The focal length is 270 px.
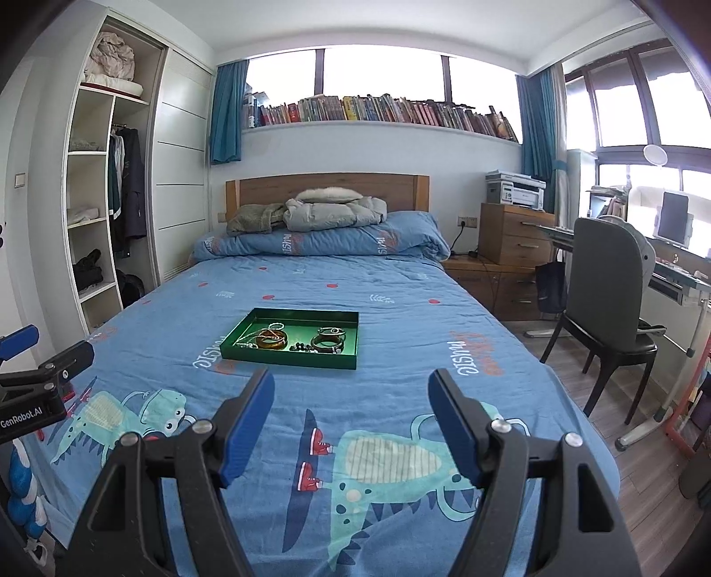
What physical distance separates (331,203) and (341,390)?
139.0 cm

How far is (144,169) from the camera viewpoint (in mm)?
1199

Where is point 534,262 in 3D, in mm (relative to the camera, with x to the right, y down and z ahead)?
(1339, -263, 1669)

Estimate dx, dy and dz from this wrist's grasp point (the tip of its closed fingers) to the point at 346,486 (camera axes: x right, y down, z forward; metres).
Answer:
(-0.008, 0.207, 0.164)

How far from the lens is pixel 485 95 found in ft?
5.520

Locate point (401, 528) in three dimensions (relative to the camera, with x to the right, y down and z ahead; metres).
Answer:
(0.057, 0.268, 0.230)

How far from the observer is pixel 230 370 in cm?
51.1

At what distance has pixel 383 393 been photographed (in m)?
0.467

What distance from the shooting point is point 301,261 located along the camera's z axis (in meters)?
1.437

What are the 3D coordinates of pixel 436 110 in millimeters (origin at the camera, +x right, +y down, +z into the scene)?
(663, -1481, 1700)

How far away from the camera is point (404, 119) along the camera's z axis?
173.1cm

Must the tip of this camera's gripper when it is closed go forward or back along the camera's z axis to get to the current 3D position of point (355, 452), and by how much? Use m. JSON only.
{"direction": "forward", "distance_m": 0.220}

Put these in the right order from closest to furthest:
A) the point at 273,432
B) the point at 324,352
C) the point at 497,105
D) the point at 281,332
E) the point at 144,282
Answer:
1. the point at 273,432
2. the point at 324,352
3. the point at 281,332
4. the point at 144,282
5. the point at 497,105

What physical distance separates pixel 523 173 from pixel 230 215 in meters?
2.433

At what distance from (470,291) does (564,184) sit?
1203 mm

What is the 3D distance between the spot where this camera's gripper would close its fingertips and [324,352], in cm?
47.0

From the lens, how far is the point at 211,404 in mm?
421

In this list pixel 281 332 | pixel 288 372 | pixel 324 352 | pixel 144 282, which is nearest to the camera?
pixel 288 372

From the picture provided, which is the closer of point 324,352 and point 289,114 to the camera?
point 324,352

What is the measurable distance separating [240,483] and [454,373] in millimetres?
436

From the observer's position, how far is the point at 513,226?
1593 mm

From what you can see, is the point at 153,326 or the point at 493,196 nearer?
the point at 153,326

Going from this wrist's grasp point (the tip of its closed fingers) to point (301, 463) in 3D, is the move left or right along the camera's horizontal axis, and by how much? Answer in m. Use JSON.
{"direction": "left", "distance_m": 0.072}

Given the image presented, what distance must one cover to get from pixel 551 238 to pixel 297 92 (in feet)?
7.350

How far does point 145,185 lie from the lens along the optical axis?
1.243 meters

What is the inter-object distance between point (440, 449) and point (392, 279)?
0.862 meters
